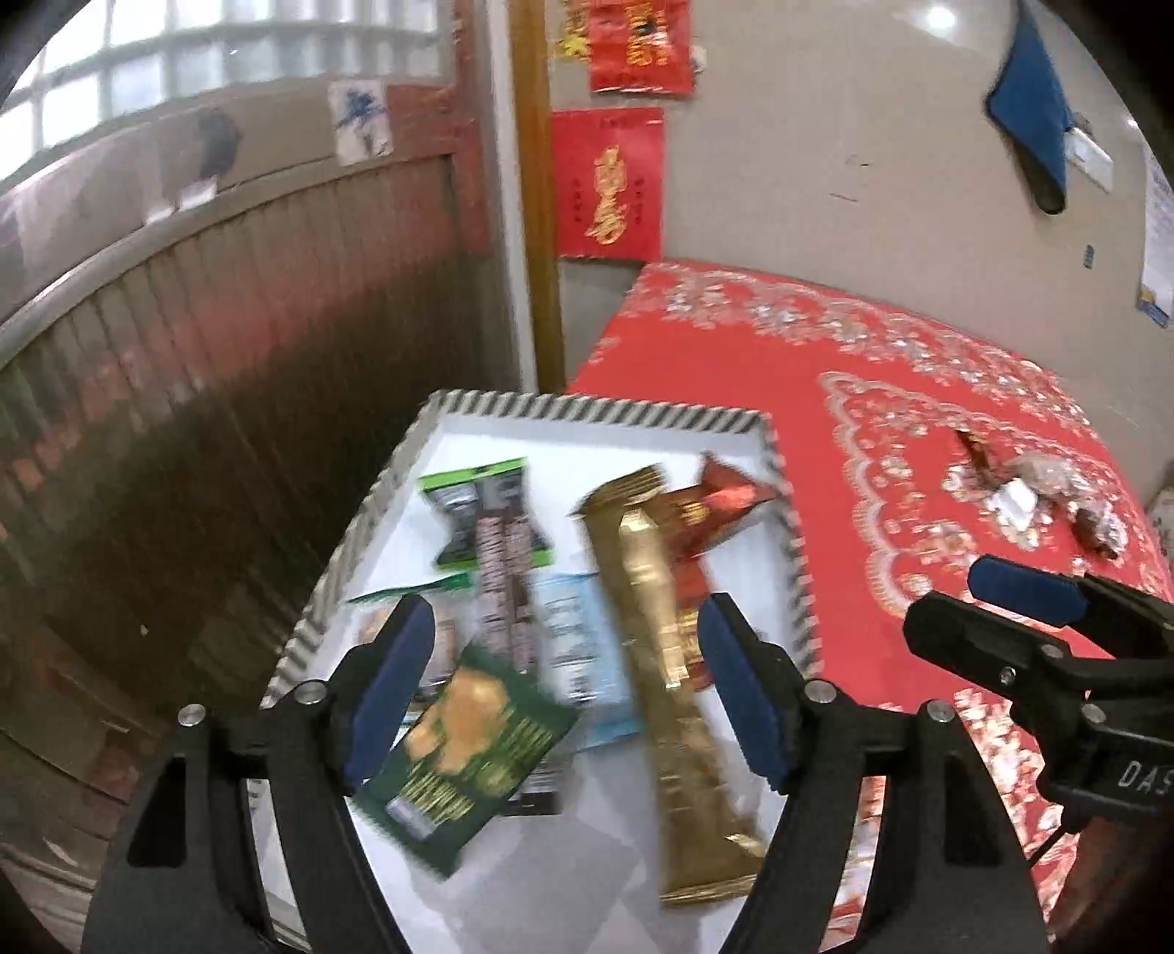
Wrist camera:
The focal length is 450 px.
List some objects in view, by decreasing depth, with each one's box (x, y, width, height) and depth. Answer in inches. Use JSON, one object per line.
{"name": "red candy wrapper", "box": [553, 108, 112, 153], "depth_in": 22.9}
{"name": "white box", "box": [255, 391, 562, 563], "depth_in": 10.2}
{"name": "black green snack packet", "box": [419, 459, 134, 112], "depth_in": 9.3}
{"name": "red candy wrapper", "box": [647, 453, 131, 104], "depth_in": 8.9}
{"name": "red candy wrapper", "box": [672, 557, 40, 134], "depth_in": 7.7}
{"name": "brown stick packet", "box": [476, 506, 88, 309], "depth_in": 7.4}
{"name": "clear plastic snack packet", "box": [532, 574, 109, 177], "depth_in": 6.9}
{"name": "black green snack packet", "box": [354, 644, 223, 233], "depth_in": 6.1}
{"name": "gold foil snack wrapper", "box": [579, 467, 185, 439], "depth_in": 4.5}

